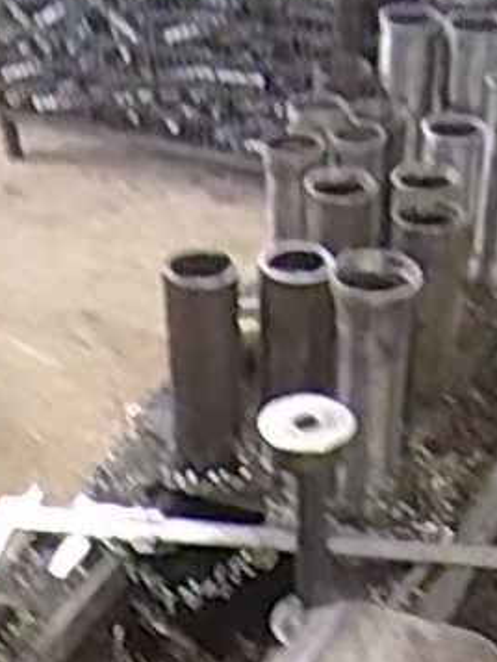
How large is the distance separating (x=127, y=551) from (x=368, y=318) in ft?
0.765

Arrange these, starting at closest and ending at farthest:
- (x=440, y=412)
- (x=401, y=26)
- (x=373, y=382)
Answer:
(x=373, y=382), (x=440, y=412), (x=401, y=26)

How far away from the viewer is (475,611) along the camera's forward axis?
0.850 meters

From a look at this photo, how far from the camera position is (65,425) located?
2.357 m

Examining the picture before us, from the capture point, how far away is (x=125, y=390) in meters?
2.414

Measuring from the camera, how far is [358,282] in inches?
31.84

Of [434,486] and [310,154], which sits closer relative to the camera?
[434,486]

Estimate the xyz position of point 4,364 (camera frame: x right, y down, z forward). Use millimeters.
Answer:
(-484, 70, 2513)

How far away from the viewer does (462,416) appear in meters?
0.966

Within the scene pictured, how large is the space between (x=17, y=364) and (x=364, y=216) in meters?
1.642

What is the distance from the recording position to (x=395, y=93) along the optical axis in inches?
44.31

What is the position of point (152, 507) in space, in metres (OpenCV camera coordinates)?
(-0.068, 0.125, 0.879)

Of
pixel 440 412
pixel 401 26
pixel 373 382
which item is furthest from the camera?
pixel 401 26

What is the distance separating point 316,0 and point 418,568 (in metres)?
1.947

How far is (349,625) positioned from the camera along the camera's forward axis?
2.051 ft

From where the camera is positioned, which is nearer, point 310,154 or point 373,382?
point 373,382

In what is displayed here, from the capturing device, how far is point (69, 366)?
2480 mm

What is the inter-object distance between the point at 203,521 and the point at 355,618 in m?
0.248

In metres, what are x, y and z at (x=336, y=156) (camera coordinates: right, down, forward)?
(0.069, -0.134, 0.999)

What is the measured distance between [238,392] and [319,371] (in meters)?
0.074

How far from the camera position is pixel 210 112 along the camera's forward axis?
9.301 feet

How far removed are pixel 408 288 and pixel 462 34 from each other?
14.54 inches

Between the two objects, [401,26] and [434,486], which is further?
[401,26]
